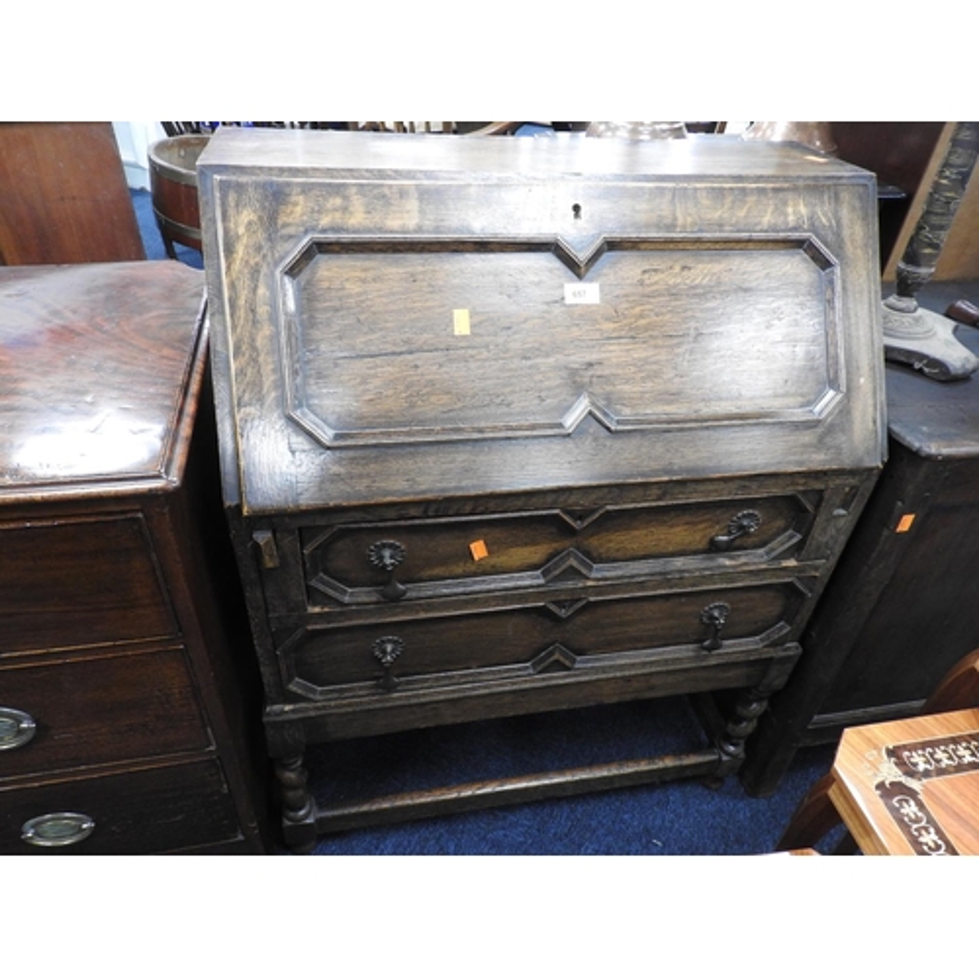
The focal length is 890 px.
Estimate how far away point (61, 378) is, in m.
0.938
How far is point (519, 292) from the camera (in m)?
0.961
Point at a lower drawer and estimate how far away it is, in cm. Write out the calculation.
Pixel: (533, 639)
Endpoints: (282, 666), (799, 607)
Size in pixels = sqrt((799 - 282)^2 + (666 - 607)^2) = 520 px
Physical size ≈ 65.0 cm
Distance = focal length * physical size / size in pixels = 890 * 65.0 / 520 = 111.2 cm
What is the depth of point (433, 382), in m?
0.940
